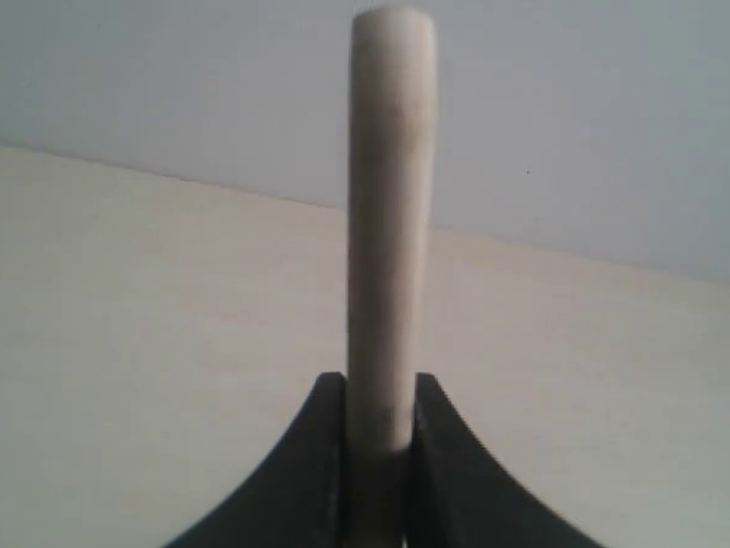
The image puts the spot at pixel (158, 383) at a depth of 15.4 inches.
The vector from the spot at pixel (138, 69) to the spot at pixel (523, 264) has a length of 15.3 inches.
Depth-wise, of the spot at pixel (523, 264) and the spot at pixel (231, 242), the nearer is the spot at pixel (231, 242).
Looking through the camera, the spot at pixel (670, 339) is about 22.2 inches away.
